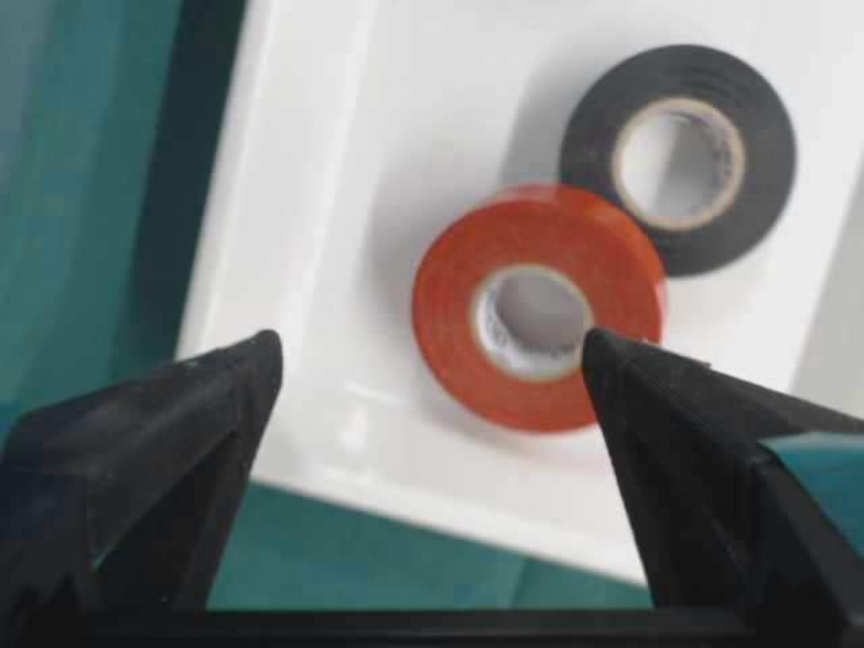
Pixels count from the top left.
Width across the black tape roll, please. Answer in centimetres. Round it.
6 cm
